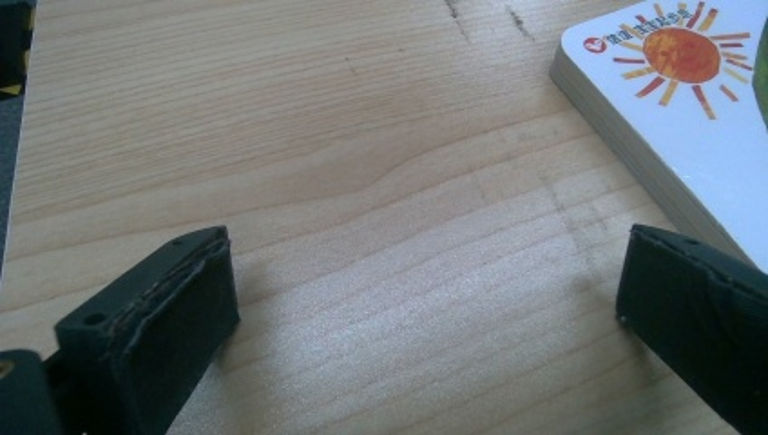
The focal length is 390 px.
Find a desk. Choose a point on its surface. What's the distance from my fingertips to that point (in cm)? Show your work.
Where the fingertips would meet: pixel (418, 243), depth ≈ 11.4 cm
Desk: pixel (363, 182), depth ≈ 11.4 cm
Ahead = object depth − fingertip depth = 11.4 − 11.4 = 0.0 cm
Right of the fingertips ≈ -1.6 cm
Down from the fingertips ≈ -1.8 cm
Distance = √(ahead² + right² + down²) = √(0.0² + (-1.6)² + (-1.8)²) = 2.4 cm
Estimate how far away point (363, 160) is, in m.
0.117
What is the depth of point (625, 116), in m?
0.108
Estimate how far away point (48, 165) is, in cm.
11.7
